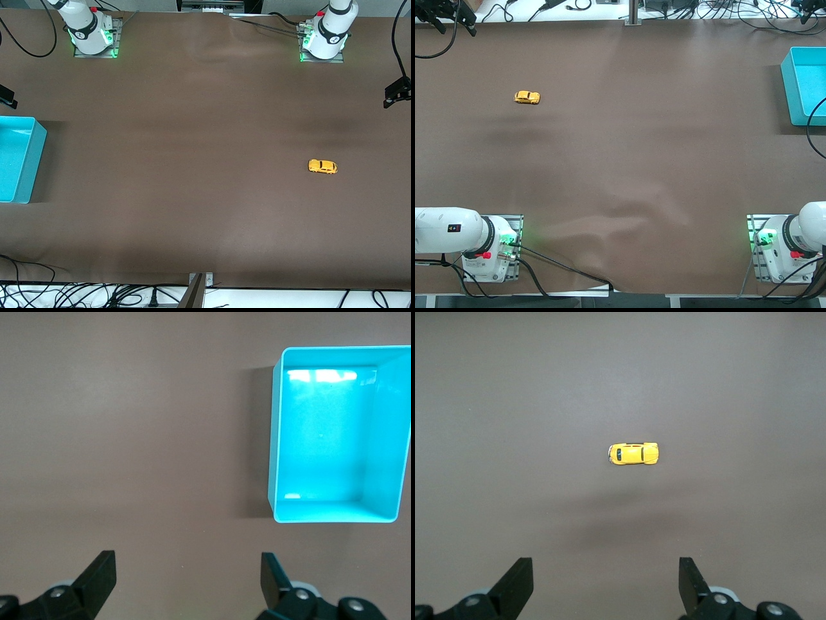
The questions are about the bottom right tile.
Prompt: What's the left-right and up-down distance between where the gripper is pointing and the car seen at 633,453 in mm? Positive means left and up.
Response: -33, +62

Prompt: What's the distance to the car seen at 633,453 from the camera position in mm?
Response: 526

